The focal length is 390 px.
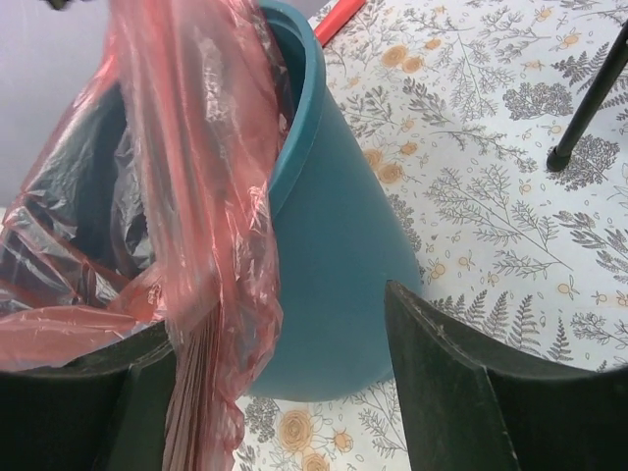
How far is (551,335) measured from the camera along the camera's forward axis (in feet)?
1.053

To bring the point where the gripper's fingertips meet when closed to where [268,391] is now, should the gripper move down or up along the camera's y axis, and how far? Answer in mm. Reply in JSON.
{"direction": "down", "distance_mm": 91}

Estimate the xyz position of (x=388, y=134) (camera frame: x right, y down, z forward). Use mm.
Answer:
(96, -136, 500)

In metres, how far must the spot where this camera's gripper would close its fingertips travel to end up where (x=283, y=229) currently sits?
0.048

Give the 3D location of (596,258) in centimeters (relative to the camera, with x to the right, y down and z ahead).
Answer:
(24.2, 1.6, 32.8)

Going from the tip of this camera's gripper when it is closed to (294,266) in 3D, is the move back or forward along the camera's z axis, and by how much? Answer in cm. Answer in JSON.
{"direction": "forward", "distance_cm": 5.6}

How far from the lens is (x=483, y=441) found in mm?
64

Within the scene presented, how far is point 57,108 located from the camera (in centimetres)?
69.3

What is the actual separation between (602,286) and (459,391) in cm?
32.5

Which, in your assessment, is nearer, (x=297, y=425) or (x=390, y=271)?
(x=390, y=271)

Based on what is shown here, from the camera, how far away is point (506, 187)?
0.393 meters

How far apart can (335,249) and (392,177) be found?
0.272m

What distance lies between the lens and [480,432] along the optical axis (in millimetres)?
64

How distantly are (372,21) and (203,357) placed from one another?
655 mm

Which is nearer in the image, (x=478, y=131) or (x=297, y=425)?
(x=297, y=425)

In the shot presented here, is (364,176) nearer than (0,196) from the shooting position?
Yes

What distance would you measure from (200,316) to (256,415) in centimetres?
36.8

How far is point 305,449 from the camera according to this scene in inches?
15.08

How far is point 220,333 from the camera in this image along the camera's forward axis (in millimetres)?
117

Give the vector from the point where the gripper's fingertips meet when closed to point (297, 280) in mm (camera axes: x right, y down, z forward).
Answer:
(-8, 3, 62)

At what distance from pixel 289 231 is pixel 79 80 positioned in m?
0.693

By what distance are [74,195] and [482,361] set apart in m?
0.269

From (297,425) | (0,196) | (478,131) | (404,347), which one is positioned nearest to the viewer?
(404,347)

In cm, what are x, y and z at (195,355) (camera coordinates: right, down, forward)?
(-2.9, 2.9, 9.5)

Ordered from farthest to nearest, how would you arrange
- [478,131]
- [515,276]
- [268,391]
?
[478,131] > [515,276] > [268,391]

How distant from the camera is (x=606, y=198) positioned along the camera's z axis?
343mm

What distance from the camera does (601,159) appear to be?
14.14 inches
